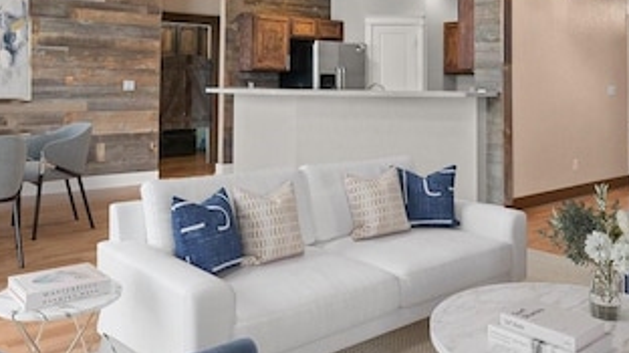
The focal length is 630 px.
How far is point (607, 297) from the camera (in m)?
2.16
